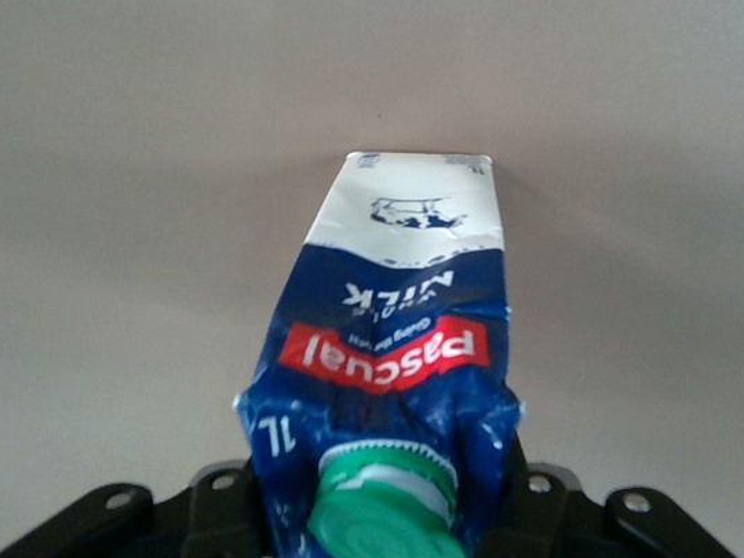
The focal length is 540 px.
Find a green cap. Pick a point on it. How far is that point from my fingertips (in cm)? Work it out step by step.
Where the fingertips would meet: at (400, 437), depth ≈ 16.4 cm
Green cap: at (382, 517), depth ≈ 10.3 cm
Ahead = object depth - fingertip depth = 10.3 - 16.4 = -6.1 cm
Right of the fingertips ≈ 0.0 cm
Down from the fingertips ≈ -0.6 cm
Total distance = sqrt(ahead^2 + right^2 + down^2) = sqrt((-6.1)^2 + 0.0^2 + (-0.6)^2) = 6.1 cm
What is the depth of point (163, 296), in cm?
31.7
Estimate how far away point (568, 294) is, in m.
0.31
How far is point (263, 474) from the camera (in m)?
0.12
